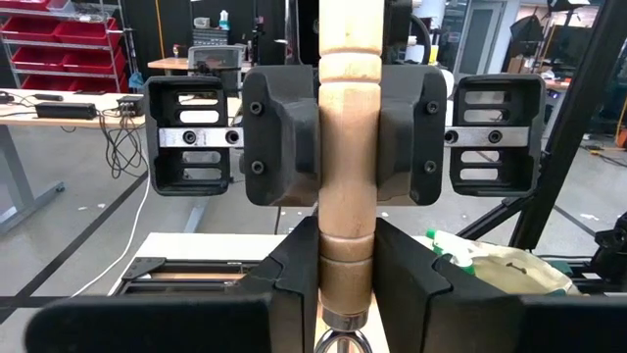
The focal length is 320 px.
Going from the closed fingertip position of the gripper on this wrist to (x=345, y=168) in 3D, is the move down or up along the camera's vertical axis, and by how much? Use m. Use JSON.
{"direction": "up", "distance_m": 0.022}

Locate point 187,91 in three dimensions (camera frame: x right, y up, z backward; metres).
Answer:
(-0.063, 0.043, -0.155)

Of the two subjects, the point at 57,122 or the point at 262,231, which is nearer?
the point at 57,122

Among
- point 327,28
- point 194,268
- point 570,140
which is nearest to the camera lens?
point 327,28

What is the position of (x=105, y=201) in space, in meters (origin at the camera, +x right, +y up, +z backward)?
(-1.624, -0.170, -2.422)

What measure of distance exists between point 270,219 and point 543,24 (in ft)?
15.588

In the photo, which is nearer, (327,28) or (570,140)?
(327,28)

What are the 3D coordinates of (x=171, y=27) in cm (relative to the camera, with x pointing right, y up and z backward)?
(-185.5, 194.6, -404.3)

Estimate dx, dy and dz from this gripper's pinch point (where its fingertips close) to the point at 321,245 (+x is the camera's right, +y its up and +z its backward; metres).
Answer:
(-0.008, -0.001, 0.013)

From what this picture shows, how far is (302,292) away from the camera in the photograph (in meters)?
0.062

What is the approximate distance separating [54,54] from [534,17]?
244.62 inches

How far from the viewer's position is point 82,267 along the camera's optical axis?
179.0cm

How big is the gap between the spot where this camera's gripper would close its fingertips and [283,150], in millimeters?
37

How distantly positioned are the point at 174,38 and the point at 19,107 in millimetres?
2717

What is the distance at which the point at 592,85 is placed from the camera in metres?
0.457

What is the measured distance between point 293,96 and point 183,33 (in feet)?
15.376

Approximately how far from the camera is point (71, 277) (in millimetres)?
1716

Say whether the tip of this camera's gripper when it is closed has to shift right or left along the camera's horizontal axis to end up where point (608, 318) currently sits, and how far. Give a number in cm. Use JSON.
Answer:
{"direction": "right", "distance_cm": 2.3}

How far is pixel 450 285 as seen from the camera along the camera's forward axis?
6.1cm

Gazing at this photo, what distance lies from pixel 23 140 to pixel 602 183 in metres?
6.193

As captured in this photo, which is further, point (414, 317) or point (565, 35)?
point (565, 35)

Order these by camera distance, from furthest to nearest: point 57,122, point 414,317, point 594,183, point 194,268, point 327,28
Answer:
point 594,183 > point 57,122 > point 194,268 > point 327,28 > point 414,317

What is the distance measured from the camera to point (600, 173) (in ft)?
11.741

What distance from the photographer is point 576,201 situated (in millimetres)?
2909

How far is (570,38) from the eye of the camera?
171.27 inches

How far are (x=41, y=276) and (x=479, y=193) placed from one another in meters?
2.278

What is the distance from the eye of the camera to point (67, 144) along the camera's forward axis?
10.971 feet
